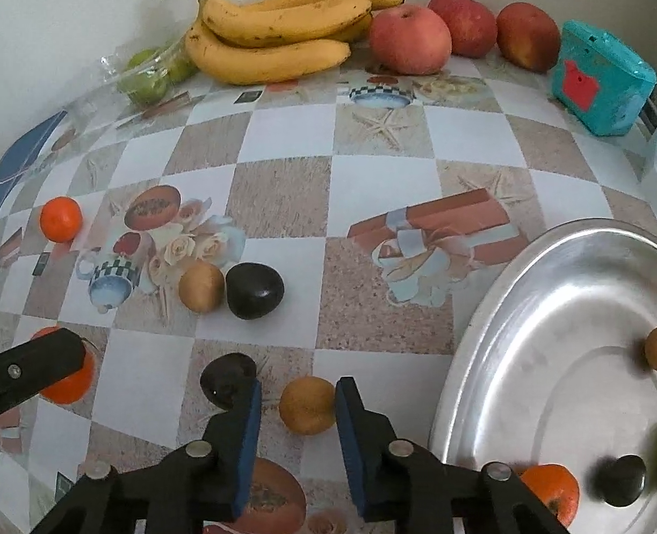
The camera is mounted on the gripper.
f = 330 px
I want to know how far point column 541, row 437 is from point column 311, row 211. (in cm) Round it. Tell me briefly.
About 18 centimeters.
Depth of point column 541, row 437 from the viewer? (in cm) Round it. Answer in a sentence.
The camera is 12 centimeters from point column 541, row 437.
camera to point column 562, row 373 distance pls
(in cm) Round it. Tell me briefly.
13 centimeters or so.
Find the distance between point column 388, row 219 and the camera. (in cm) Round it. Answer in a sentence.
It's about 18 centimeters away.
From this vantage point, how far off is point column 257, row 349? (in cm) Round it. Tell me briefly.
16 centimeters or so.
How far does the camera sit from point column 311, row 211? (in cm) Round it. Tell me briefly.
Roughly 19 centimeters from the viewpoint.
